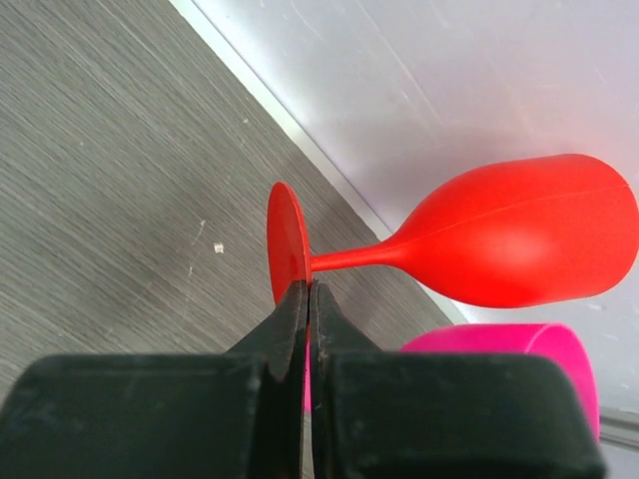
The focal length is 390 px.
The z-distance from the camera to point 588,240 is 17.0 centimeters.
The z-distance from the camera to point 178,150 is 25.6 centimeters.
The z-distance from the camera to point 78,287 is 21.5 centimeters.
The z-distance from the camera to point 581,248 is 17.0 centimeters.
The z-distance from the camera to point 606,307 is 31.3 centimeters.
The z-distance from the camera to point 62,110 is 21.9 centimeters.
